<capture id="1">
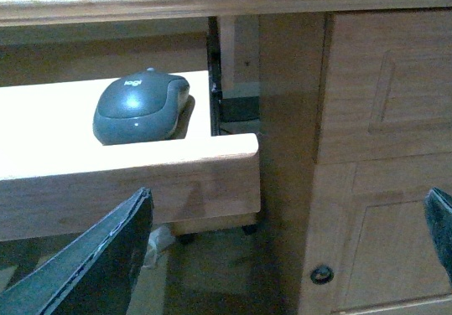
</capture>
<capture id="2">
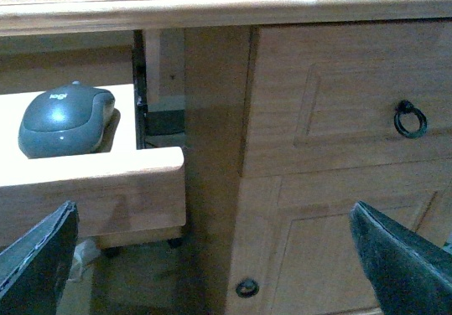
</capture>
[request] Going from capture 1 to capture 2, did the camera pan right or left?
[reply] Right.
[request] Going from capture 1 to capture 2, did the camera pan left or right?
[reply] Right.
